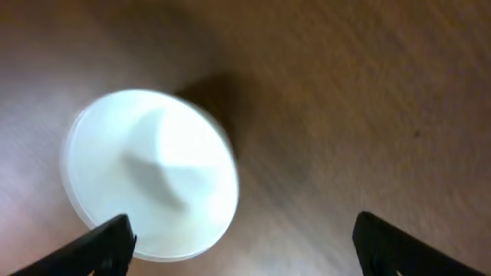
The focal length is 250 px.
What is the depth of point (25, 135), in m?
0.226
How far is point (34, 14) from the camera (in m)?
0.193
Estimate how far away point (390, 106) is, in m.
0.170
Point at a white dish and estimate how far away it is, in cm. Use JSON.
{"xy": [149, 175], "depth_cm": 21.2}
